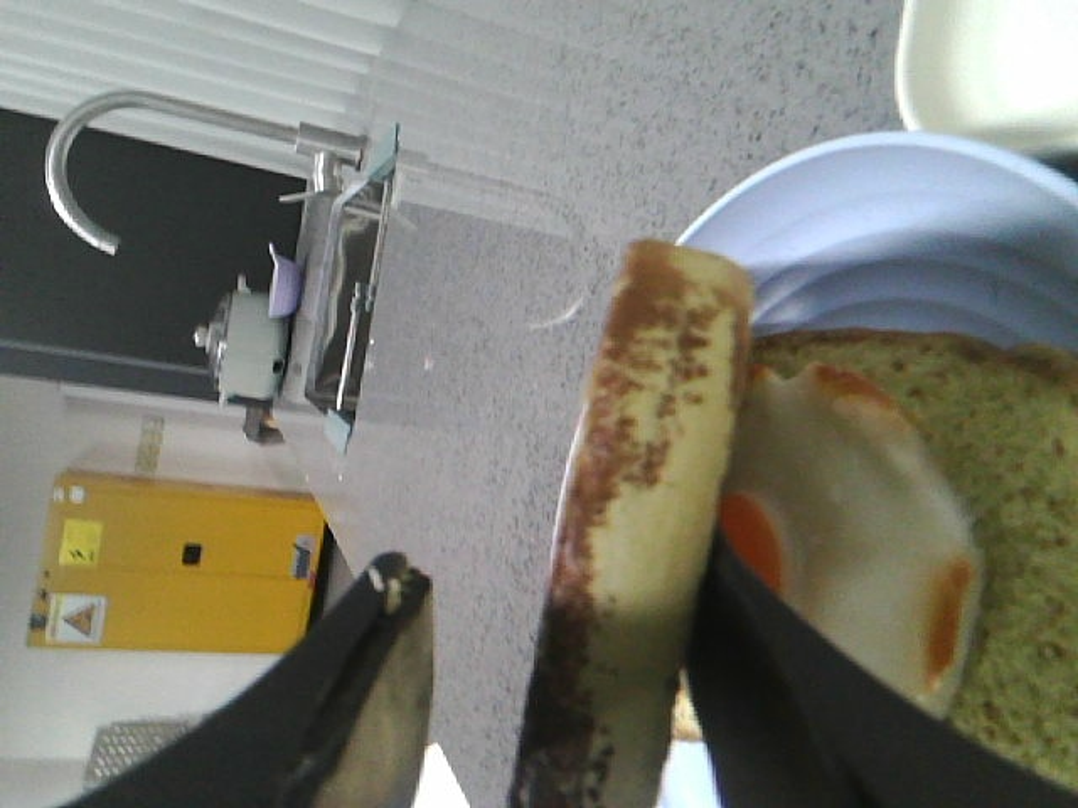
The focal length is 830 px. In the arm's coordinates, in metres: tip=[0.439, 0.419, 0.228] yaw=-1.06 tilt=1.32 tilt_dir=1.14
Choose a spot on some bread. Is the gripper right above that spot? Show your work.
Bread: at (649, 504)
Where the gripper would land: (925, 652)
Error right in the image ≈ 0.031 m (as if seen from straight overhead; perspective puts the point's pixel left of the landing spot)
Error up in the image ≈ 0.003 m
Image right, in the arm's axes = (cos(yaw), sin(yaw)) = (cos(-1.06), sin(-1.06)) = (0.489, -0.872)
Image up, in the arm's axes = (-sin(yaw), cos(yaw)) = (0.872, 0.489)
Move = error right × image right + error up × image up = 0.031 × (0.489, -0.872) + 0.003 × (0.872, 0.489) = (0.018, -0.026) m
Goal = tip + move = (0.439, 0.419) + (0.018, -0.026) = (0.457, 0.393) m
Distance to move = √(0.018² + (-0.026)²) = 0.032 m
Lined up (within 0.02 m)? 0.032 ≥ 0.02, so no
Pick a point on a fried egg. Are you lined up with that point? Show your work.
Fried egg: at (843, 522)
Where the gripper would land: (925, 652)
Error right in the image ≈ -0.010 m
Error up in the image ≈ 0.026 m
Image right, in the arm's axes = (cos(yaw), sin(yaw)) = (cos(-1.06), sin(-1.06)) = (0.489, -0.872)
Image up, in the arm's axes = (-sin(yaw), cos(yaw)) = (0.872, 0.489)
Move = error right × image right + error up × image up = -0.010 × (0.489, -0.872) + 0.026 × (0.872, 0.489) = (0.018, 0.021) m
Goal = tip + move = (0.439, 0.419) + (0.018, 0.021) = (0.457, 0.440) m
Distance to move = √(0.018² + 0.021²) = 0.028 m
Lined up (within 0.02 m)? 0.028 ≥ 0.02, so no
